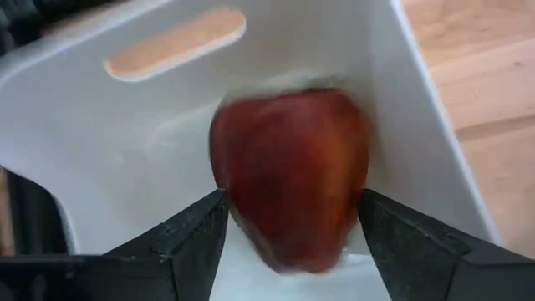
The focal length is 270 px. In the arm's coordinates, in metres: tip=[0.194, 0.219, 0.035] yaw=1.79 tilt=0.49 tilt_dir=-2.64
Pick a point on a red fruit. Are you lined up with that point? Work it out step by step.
Red fruit: pixel (288, 139)
Going straight down, the gripper lands at: (294, 200)
Gap right in the picture: about -0.001 m
Gap up in the picture: about 0.023 m
Picture right, in the arm's axes = (cos(yaw), sin(yaw)) = (cos(1.79), sin(1.79)) = (-0.217, 0.976)
Picture up, in the arm's axes = (-sin(yaw), cos(yaw)) = (-0.976, -0.217)
Move = gap right * picture right + gap up * picture up = -0.001 * (-0.217, 0.976) + 0.023 * (-0.976, -0.217) = (-0.022, -0.006) m
New position = tip + move = (0.194, 0.219) + (-0.022, -0.006) = (0.172, 0.213) m
Length of the move = sqrt((-0.022)^2 + (-0.006)^2) = 0.023 m
Lined up (within 0.02 m)? 0.023 >= 0.02, so no
